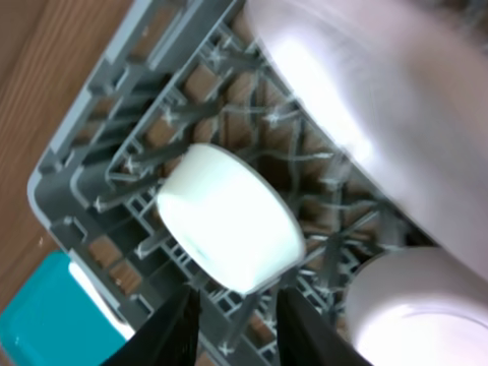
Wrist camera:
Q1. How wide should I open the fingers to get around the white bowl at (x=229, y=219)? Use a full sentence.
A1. The true width of the white bowl at (x=229, y=219) is 10.8 centimetres.

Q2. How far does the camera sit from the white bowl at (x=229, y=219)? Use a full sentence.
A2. The distance from the camera to the white bowl at (x=229, y=219) is 23.0 centimetres.

